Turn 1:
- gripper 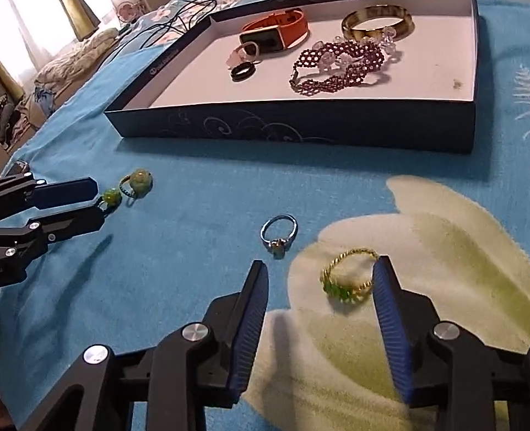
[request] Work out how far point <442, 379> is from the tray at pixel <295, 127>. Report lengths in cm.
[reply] 15.1
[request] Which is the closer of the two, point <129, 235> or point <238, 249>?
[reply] point <238, 249>
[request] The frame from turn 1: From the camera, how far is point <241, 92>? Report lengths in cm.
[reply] 25.9
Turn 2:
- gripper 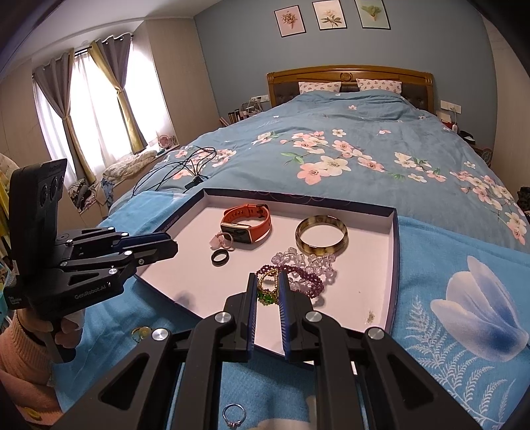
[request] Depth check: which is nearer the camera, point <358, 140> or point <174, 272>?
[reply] point <174, 272>
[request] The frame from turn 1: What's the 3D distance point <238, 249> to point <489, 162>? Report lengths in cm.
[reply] 13.0
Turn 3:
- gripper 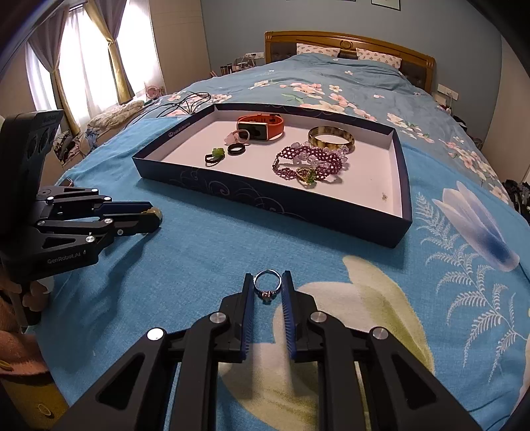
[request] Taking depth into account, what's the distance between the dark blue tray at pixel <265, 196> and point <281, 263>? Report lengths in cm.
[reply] 5.4
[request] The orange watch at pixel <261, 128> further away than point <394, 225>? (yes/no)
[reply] yes
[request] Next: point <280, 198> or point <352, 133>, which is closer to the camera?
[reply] point <280, 198>
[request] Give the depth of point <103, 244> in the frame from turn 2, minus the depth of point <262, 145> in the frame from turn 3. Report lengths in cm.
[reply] -8.6
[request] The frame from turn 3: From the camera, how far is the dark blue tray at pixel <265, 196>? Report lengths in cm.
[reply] 15.7
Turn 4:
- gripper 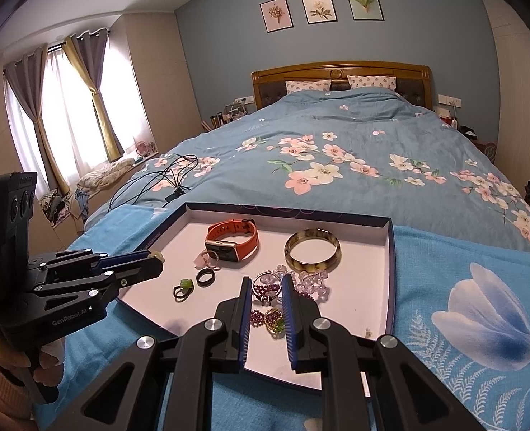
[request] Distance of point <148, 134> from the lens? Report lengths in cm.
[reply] 217.7
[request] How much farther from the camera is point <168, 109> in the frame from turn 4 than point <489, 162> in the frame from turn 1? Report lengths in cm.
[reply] 214.1
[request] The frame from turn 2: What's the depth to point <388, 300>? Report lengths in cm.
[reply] 14.7
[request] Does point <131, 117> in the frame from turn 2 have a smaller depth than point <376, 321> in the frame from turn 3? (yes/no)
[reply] no
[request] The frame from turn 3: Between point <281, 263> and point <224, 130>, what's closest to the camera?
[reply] point <281, 263>
